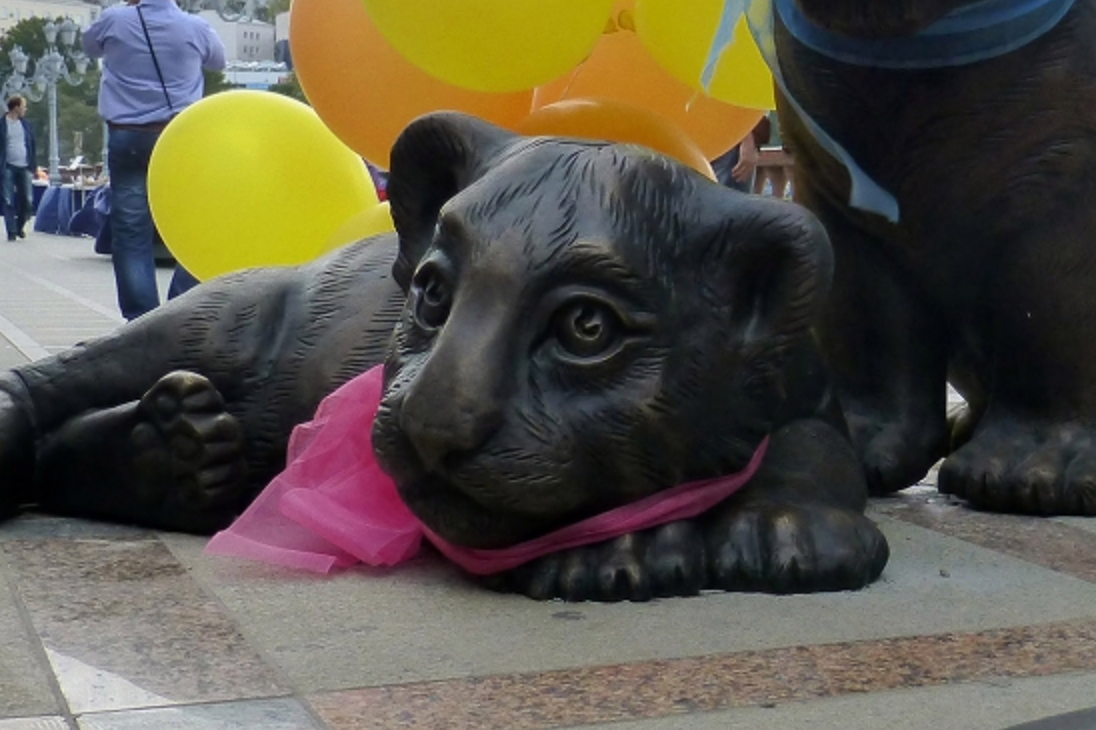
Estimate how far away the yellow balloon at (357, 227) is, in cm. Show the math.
Edges: (329, 238), (392, 220)
Real size ≈ 16.1 cm
Apparent size = √((392 − 329)² + (238 − 220)²) = 66 px
Focal length ≈ 1900 px
Distance from the camera = focal length × real size ÷ apparent size = 1900 × 16.1 ÷ 66 = 463.5 cm
